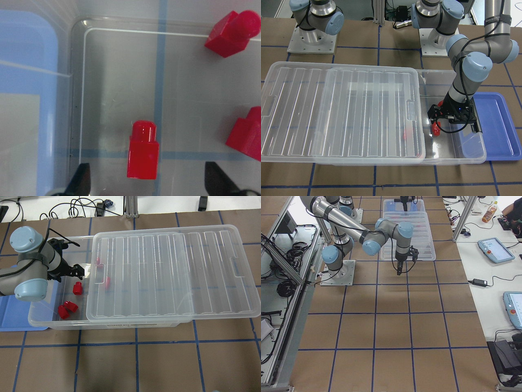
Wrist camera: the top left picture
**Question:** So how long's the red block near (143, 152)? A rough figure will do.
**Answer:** Approx. 6 cm.

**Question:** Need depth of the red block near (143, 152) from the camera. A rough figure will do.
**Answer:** Approx. 19 cm.

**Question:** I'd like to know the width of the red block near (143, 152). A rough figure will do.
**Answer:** Approx. 3 cm.

